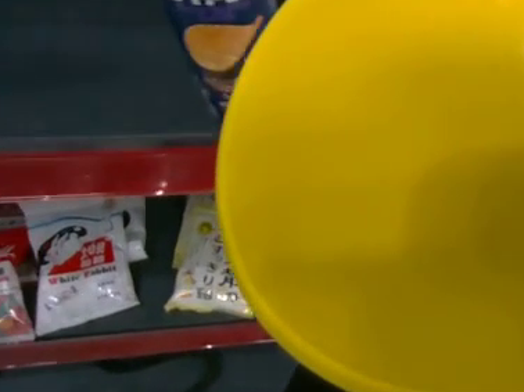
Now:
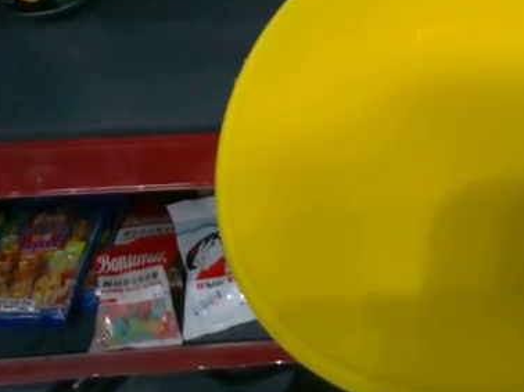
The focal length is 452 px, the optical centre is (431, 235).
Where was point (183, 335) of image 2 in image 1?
[36, 331]
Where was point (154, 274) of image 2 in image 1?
[0, 270]
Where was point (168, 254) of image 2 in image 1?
[17, 249]
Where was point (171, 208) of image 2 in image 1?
[21, 201]
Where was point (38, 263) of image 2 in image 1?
out of view
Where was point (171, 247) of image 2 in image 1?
[21, 241]
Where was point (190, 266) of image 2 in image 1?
[42, 261]
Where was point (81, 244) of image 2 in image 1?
out of view
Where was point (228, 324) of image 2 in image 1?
[85, 319]
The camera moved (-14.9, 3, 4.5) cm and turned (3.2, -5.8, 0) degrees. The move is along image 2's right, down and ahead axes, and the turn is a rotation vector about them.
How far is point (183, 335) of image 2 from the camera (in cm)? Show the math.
In image 1: (36, 331)
Lens distortion: small
Without the rotation = (36, 331) rotated by (-3.2, 5.8, 0) degrees = (106, 349)
Shift in x = 106 − 183 = -77 px
Pixels from centre = 106 − 431 = -325 px
Depth = (focal length × move right − pixels from centre × move ahead) ÷ shift = (452 × (-14.9) − (-325) × 4.5) ÷ (-77) = (-6734.8 − (-1462.5)) ÷ (-77) = -5272.3 ÷ (-77) = 68.5 cm
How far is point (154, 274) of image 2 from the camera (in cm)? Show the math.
In image 1: (0, 270)
Lens distortion: small
Without the rotation = (0, 270) rotated by (-3.2, 5.8, 0) degrees = (78, 292)
Shift in x = 78 − 154 = -76 px
Pixels from centre = 78 − 431 = -353 px
Depth = (focal length × move right − pixels from centre × move ahead) ÷ shift = (452 × (-14.9) − (-353) × 4.5) ÷ (-76) = (-6734.8 − (-1588.5)) ÷ (-76) = -5146.3 ÷ (-76) = 67.7 cm
